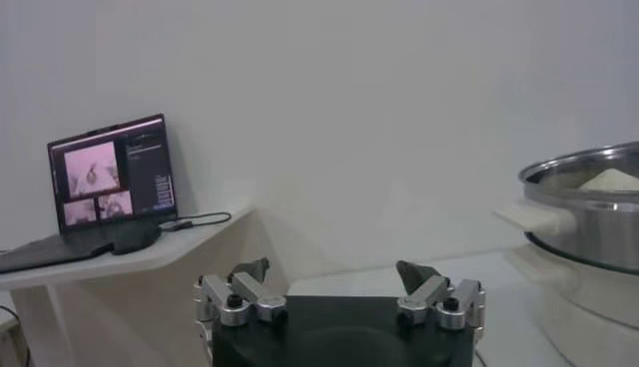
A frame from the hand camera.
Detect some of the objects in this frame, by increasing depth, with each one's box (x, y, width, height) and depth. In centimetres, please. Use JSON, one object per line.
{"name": "metal steamer pot", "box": [519, 142, 120, 132], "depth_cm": 29.8}
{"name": "black computer mouse", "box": [112, 222, 50, 33], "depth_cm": 56.1}
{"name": "black cable", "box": [158, 211, 75, 21], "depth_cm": 69.1}
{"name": "black laptop", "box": [0, 115, 177, 158], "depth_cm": 84.7}

